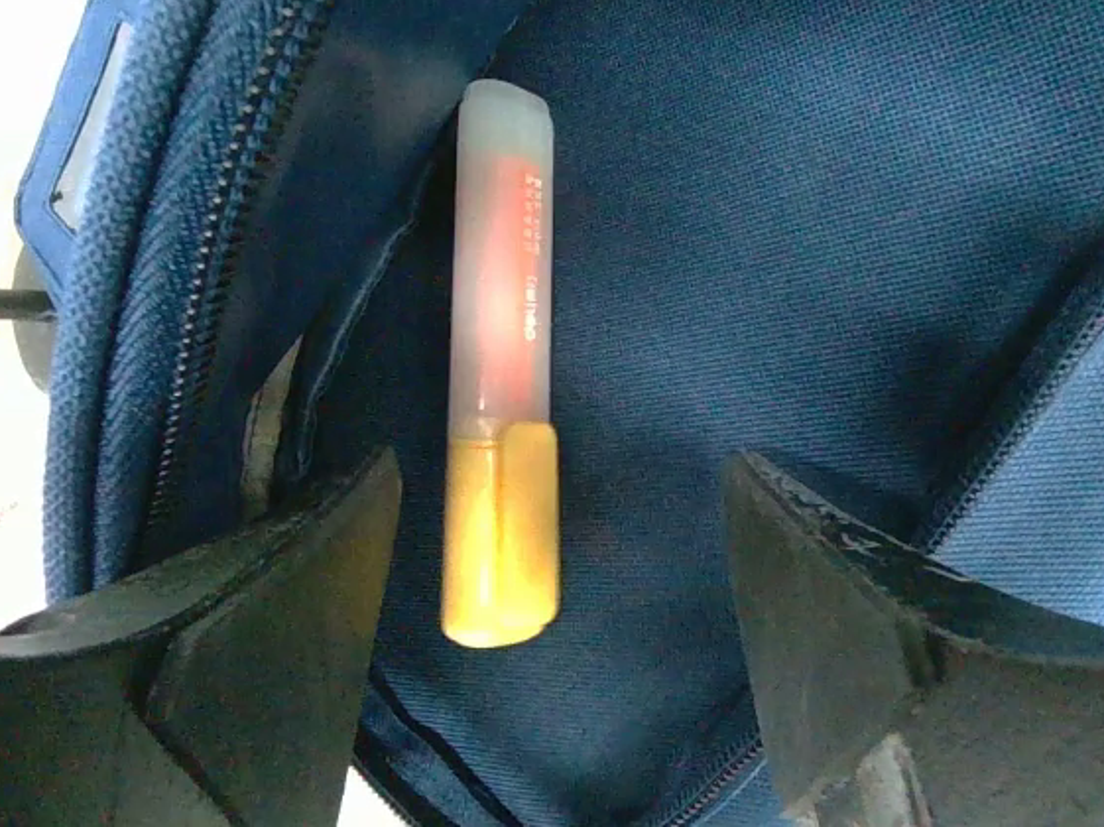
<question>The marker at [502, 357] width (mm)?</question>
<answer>19mm</answer>
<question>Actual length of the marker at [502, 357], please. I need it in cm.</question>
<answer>11cm</answer>
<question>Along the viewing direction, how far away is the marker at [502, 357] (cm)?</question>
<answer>16cm</answer>
